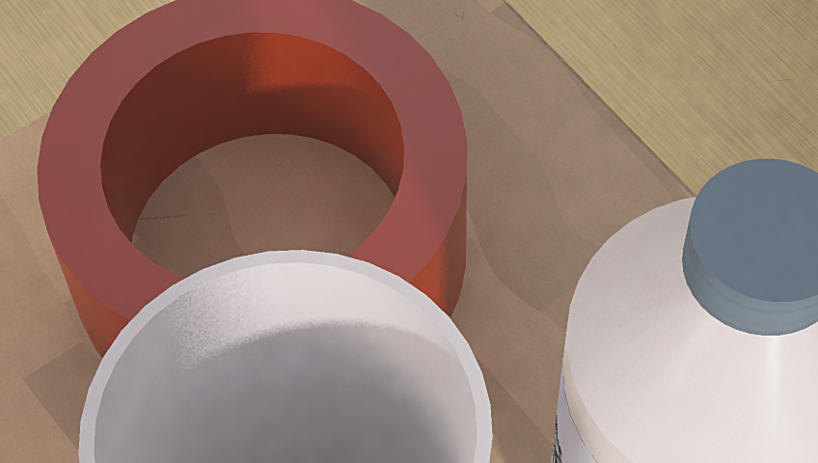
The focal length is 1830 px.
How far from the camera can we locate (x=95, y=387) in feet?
1.199

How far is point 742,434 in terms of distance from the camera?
345 mm

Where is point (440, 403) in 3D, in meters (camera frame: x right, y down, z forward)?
(0.007, 0.037, 0.389)

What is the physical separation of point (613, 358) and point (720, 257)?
0.039 metres

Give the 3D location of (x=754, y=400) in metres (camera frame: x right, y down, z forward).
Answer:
(0.065, 0.032, 0.341)

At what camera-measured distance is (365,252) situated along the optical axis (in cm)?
44.2

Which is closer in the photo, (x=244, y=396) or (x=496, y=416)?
(x=244, y=396)

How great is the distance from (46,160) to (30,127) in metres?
0.066

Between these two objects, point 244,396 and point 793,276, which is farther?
point 244,396

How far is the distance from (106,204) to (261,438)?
2.81 inches

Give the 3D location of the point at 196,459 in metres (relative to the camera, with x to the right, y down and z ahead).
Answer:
(-0.048, 0.052, 0.417)

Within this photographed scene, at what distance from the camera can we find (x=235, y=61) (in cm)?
48.6

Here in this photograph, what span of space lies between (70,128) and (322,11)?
0.238 ft

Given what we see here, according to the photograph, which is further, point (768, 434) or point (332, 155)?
point (332, 155)

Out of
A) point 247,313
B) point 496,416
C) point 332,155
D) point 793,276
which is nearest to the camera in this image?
point 793,276

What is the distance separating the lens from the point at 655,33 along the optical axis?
130.5cm

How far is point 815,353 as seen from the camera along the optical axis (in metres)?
0.340

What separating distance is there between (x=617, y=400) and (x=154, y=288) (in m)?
0.133

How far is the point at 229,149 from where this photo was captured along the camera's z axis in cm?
51.5

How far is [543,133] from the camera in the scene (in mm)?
516

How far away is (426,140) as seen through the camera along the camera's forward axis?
0.458 m

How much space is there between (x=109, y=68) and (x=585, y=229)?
135 millimetres

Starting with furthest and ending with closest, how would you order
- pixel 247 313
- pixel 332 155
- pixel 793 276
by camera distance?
pixel 332 155, pixel 247 313, pixel 793 276
